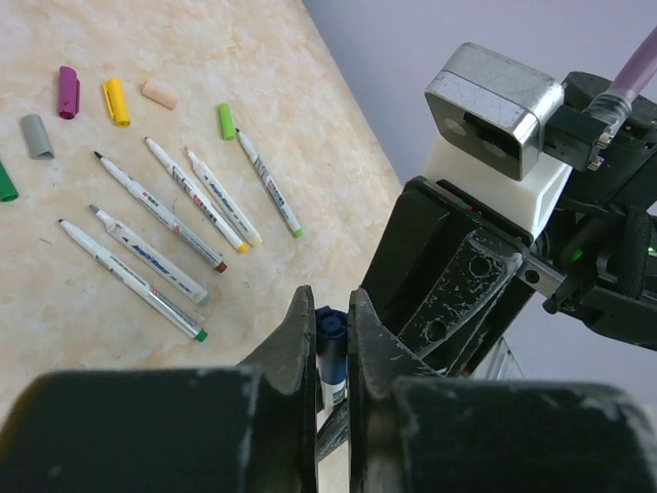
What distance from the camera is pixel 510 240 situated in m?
0.16

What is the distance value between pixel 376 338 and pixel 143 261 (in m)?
0.26

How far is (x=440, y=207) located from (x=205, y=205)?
0.807 ft

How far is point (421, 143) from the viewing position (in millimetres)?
692

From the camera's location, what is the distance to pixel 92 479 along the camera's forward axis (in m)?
0.03

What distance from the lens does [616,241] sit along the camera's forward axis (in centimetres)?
21.9

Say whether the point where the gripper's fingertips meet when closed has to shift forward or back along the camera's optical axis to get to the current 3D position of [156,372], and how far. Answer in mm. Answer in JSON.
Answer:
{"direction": "back", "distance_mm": 115}

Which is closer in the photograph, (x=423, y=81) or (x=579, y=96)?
(x=579, y=96)

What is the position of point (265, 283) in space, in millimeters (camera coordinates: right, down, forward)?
(-66, 35, 385)

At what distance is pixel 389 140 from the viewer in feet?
2.35

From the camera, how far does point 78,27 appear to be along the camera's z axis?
1.114 ft

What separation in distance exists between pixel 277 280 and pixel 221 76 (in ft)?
0.80

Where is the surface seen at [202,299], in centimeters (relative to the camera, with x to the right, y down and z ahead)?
(-10.8, 4.3, 33.1)

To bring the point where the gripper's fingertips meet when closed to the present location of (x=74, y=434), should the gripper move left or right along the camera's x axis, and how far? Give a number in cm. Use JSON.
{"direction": "left", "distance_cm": 2.1}

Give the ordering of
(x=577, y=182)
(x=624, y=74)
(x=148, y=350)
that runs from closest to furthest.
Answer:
1. (x=624, y=74)
2. (x=577, y=182)
3. (x=148, y=350)

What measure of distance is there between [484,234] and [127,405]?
0.15 meters

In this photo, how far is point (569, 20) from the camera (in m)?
0.54

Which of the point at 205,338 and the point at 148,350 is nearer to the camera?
the point at 148,350

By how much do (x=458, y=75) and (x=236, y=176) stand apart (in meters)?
0.31

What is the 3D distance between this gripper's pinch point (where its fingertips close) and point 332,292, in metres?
0.30

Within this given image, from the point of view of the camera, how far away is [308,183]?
19.41 inches

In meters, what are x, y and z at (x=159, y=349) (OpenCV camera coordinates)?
(-0.127, 0.075, 0.290)

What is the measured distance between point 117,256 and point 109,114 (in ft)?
0.41

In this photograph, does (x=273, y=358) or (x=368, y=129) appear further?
(x=368, y=129)

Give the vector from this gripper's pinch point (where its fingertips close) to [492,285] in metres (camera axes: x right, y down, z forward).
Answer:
(0.061, -0.004, 0.006)

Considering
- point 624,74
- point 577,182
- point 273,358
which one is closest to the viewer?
point 273,358

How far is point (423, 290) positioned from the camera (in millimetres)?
181
